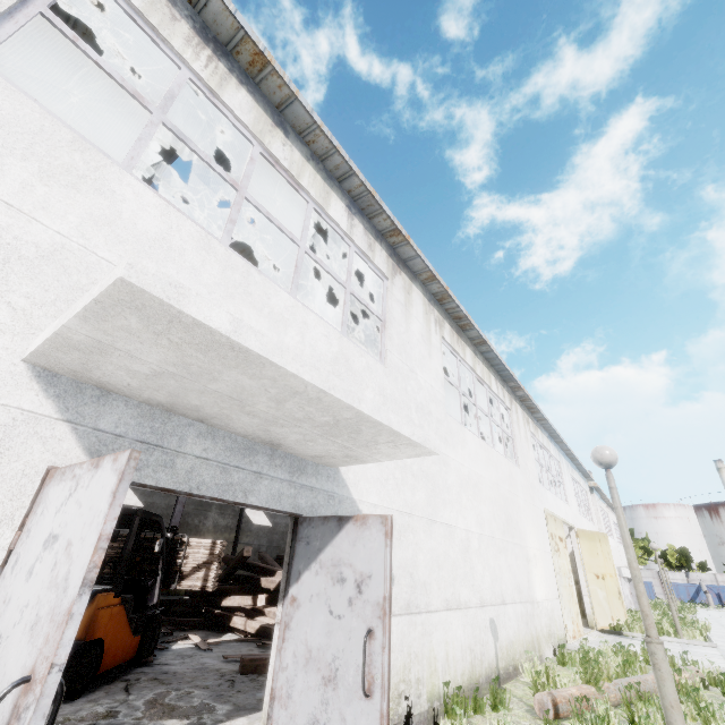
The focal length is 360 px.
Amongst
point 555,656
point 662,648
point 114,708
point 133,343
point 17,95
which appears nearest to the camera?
point 133,343

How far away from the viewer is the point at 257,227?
26.1 ft

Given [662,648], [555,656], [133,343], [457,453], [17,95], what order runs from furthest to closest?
[555,656] > [457,453] > [662,648] > [17,95] > [133,343]

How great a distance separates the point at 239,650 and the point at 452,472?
236 inches

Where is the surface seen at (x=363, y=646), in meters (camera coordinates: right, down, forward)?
(0.00, 2.26, 2.89)

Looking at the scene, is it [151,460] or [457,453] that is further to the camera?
[457,453]

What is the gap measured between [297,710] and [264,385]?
285cm

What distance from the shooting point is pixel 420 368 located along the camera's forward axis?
24.9 feet

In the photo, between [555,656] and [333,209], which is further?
[555,656]

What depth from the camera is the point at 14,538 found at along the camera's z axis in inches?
86.1

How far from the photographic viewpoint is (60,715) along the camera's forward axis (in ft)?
14.0

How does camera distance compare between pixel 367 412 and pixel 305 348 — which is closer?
pixel 367 412

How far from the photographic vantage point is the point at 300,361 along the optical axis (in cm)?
243

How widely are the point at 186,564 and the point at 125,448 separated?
659 centimetres

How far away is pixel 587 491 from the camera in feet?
79.0

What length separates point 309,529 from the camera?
150 inches

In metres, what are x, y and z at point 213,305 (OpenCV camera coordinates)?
(-0.81, -0.31, 1.98)

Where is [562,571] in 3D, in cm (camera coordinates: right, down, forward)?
(711, 743, 1289)

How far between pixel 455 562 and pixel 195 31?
9031 mm

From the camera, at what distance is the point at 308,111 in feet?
18.5

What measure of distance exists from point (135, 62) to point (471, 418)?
14215 mm

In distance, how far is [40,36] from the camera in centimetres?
523

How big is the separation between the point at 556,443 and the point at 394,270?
15.8 meters
